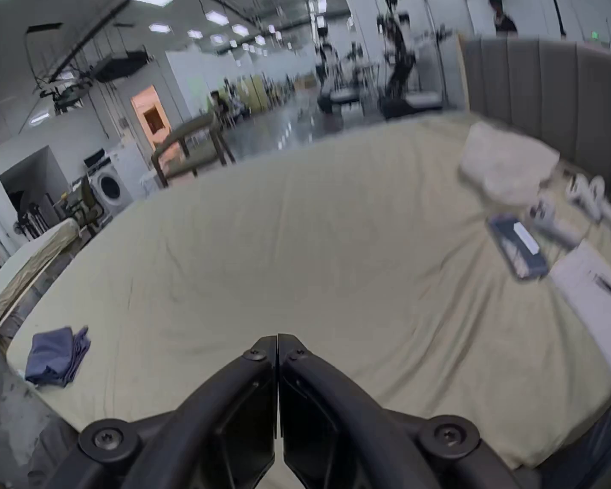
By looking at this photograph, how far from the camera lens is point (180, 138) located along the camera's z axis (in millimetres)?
1856

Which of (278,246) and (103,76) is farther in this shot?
(103,76)

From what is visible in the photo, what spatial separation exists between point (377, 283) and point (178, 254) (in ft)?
1.590

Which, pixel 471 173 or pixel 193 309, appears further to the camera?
pixel 471 173

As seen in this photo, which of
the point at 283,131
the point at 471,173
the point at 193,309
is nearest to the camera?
the point at 193,309

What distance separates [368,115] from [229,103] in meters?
4.979

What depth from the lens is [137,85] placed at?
511.5 cm

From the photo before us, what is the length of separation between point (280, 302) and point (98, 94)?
9029 millimetres

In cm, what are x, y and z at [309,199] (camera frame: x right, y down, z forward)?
(1.0, -11.3, 60.1)

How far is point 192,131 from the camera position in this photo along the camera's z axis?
73.39 inches

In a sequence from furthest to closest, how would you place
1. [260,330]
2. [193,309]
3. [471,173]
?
[471,173] → [193,309] → [260,330]

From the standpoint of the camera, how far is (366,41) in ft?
13.537

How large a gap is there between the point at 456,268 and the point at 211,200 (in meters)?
0.746

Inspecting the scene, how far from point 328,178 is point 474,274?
1.519 feet

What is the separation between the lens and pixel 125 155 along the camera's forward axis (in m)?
2.370

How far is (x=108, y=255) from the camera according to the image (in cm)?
70.8

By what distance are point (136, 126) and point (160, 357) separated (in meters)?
8.506

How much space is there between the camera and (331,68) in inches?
127.12

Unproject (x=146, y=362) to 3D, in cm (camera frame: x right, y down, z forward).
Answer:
(-26.3, 20.5, 32.2)

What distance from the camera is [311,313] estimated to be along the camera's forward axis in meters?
0.345

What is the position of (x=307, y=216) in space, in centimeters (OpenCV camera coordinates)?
(0.4, -6.2, 54.3)

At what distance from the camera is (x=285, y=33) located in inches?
211.38
